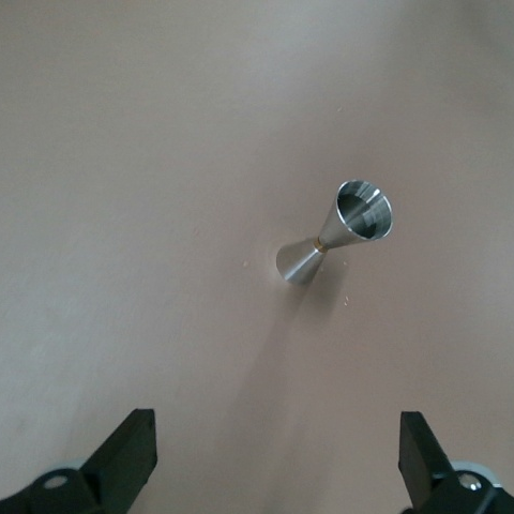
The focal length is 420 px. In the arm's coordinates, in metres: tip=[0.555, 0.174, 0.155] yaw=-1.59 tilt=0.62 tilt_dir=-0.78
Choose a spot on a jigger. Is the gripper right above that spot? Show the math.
Jigger: at (360, 216)
Where the gripper would land: (197, 416)
Gap right in the image ≈ 0.097 m
Gap up in the image ≈ 0.140 m
Image right, in the arm's axes = (cos(yaw), sin(yaw)) = (cos(-1.59), sin(-1.59)) = (-0.019, -1.000)
Image up, in the arm's axes = (-sin(yaw), cos(yaw)) = (1.000, -0.019)
Move = gap right × image right + gap up × image up = 0.097 × (-0.019, -1.000) + 0.140 × (1.000, -0.019) = (0.138, -0.100) m
Goal = tip + move = (0.555, 0.174) + (0.138, -0.100) = (0.693, 0.074) m
Distance to move = √(0.138² + (-0.100)²) = 0.170 m
Lined up (within 0.02 m)? 0.170 ≥ 0.02, so no
